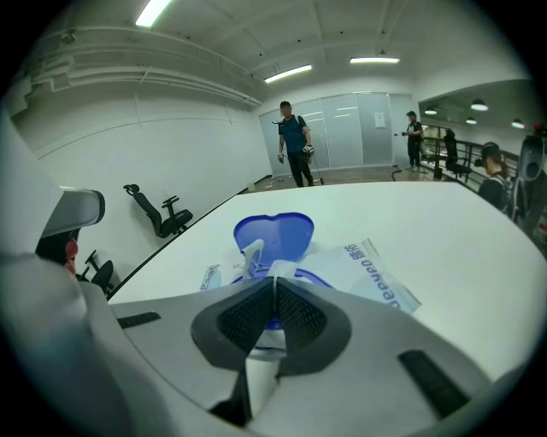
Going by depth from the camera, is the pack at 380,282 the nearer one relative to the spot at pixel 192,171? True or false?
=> true
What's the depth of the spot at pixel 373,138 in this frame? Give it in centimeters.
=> 304.7 cm
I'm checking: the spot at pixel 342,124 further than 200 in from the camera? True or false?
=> false
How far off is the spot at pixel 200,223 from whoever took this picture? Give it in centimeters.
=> 36.1 cm
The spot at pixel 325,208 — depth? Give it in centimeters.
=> 28.1 cm
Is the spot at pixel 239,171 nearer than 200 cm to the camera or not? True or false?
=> false
